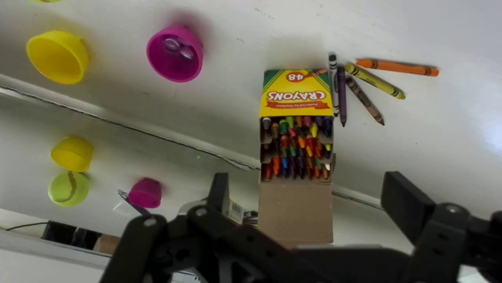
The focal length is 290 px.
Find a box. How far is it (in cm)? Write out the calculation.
Location: (295, 219)
Opposite edges: (260, 158), (335, 159)
Size in the image = √((335 - 260)² + (159 - 158)²) = 75 px
Actual size ≈ 7.4 cm
Distance from the camera = focal length × actual size / size in the image = 290 × 7.4 / 75 = 28.6 cm
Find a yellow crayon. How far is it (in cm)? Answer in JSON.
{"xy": [353, 69], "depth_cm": 32.2}
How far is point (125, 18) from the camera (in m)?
0.311
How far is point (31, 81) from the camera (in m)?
0.385
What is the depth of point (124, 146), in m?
0.466
